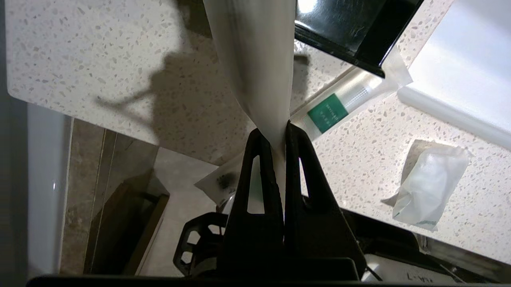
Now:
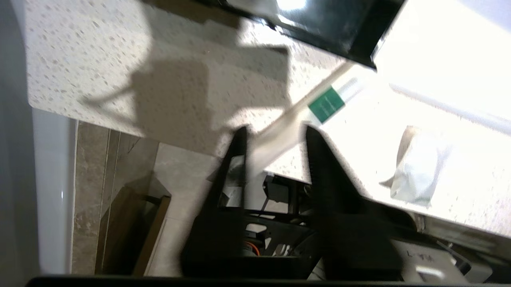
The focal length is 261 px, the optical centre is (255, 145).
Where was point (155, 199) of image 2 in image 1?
[153, 197]
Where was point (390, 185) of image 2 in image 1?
[393, 204]
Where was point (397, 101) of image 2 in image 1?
[405, 114]
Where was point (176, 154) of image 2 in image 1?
[177, 153]
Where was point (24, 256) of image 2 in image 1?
[12, 248]
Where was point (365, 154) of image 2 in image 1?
[367, 168]
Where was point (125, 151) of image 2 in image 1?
[123, 147]
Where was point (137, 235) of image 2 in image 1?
[132, 232]
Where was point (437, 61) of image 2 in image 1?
[453, 73]
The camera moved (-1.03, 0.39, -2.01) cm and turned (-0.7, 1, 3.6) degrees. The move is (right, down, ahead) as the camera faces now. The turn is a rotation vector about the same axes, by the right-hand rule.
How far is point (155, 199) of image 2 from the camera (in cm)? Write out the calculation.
Same point in image 1: (153, 197)
Lens distortion: small
With the camera's turn undone = (153, 197) rotated by (0.7, -1, -3.6) degrees = (151, 201)
Disparity in x = 151 − 155 = -4 px, too small to triangulate
Depth by eye ≈ 133.8 cm
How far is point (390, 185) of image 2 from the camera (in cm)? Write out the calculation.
Same point in image 1: (393, 204)
Lens distortion: small
With the camera's turn undone = (393, 204) rotated by (0.7, -1, -3.6) degrees = (390, 192)
Disparity in y = 192 − 185 = 7 px, too small to triangulate
Depth by eye ≈ 30.5 cm
